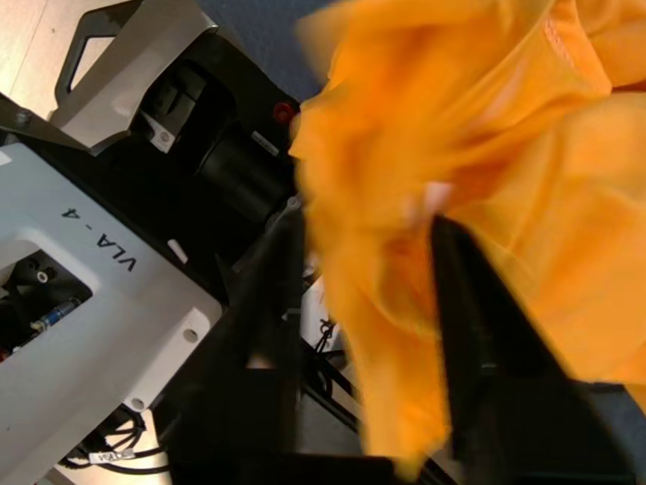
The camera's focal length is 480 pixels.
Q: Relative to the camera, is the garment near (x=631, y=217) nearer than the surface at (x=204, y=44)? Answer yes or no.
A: Yes
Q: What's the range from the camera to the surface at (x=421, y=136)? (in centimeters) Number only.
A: 13
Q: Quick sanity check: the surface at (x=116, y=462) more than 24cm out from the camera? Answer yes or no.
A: Yes
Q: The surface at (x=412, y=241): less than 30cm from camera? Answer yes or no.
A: Yes
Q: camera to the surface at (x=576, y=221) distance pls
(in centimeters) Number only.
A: 12
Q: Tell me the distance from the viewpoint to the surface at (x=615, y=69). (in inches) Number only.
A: 6
